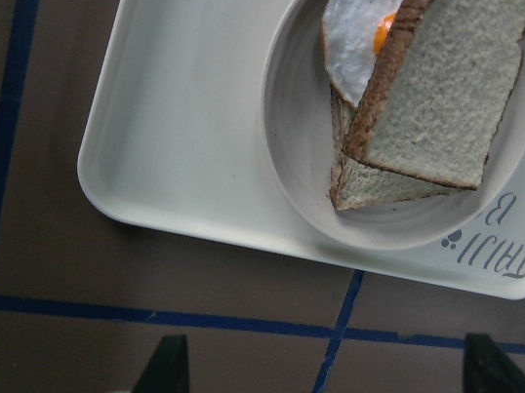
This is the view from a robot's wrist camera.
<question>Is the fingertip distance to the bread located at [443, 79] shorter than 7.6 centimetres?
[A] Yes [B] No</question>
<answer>[B] No</answer>
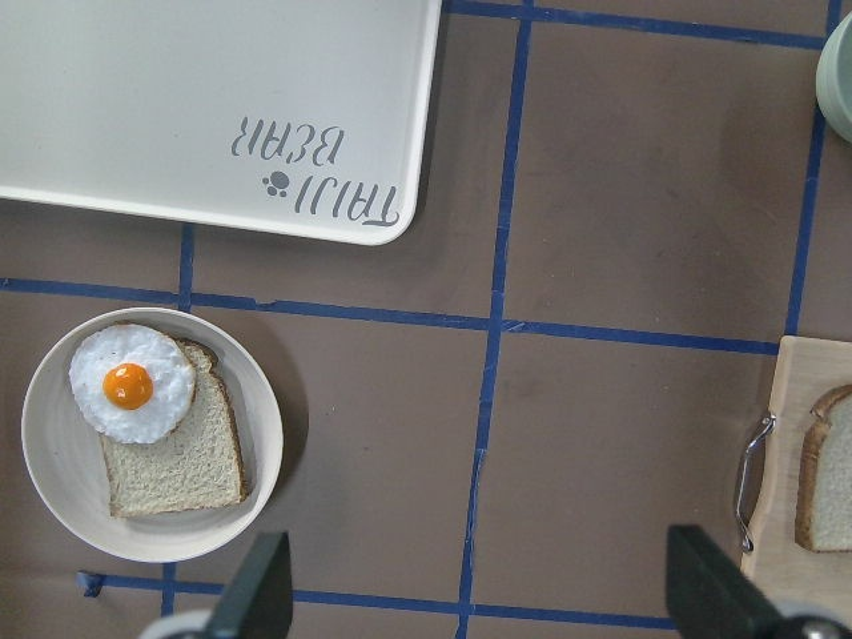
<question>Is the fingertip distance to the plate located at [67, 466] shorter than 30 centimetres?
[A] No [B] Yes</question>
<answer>[A] No</answer>
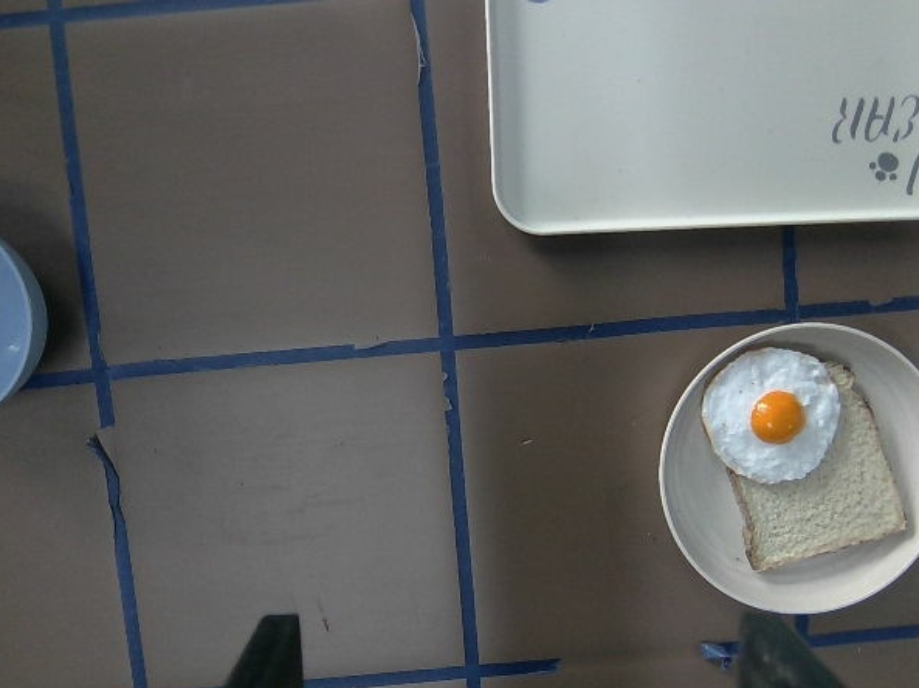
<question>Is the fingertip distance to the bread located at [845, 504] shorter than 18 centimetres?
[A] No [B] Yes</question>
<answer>[A] No</answer>
